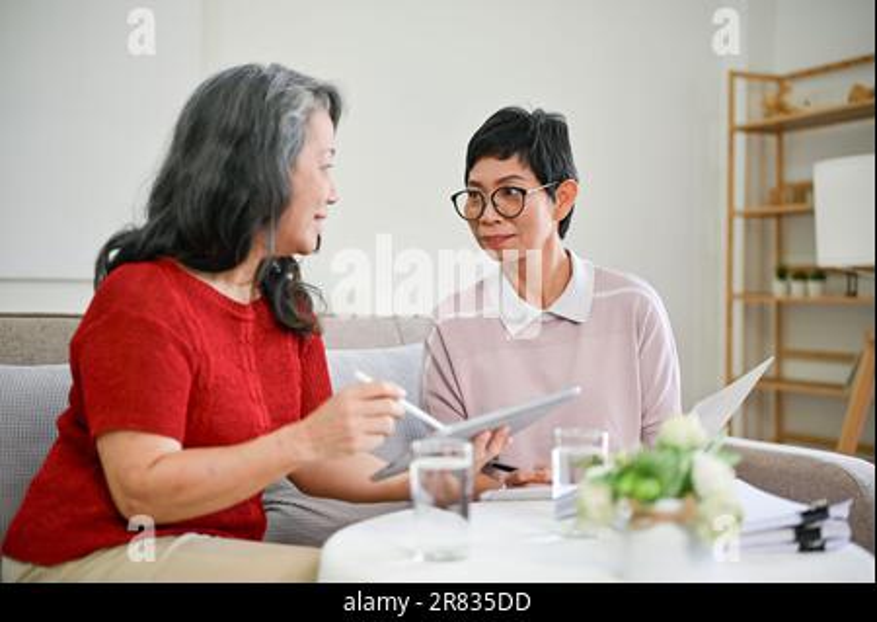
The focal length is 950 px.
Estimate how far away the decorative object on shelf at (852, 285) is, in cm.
400.8
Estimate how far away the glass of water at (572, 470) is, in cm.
124.2
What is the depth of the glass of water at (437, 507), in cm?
110.3
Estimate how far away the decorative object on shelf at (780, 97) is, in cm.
415.2
